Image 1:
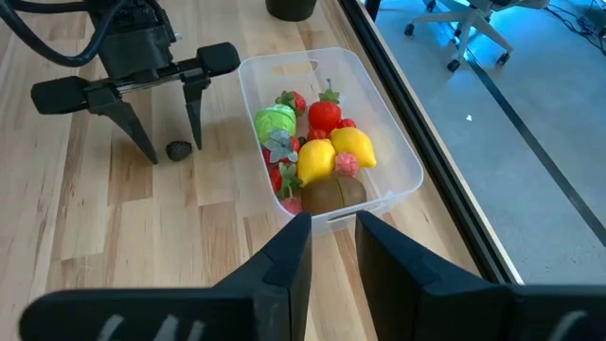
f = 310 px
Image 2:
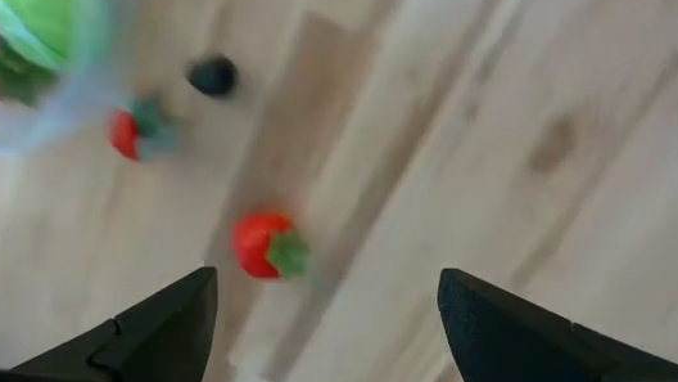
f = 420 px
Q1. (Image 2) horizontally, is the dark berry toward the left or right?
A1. left

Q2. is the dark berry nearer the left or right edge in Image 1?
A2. left

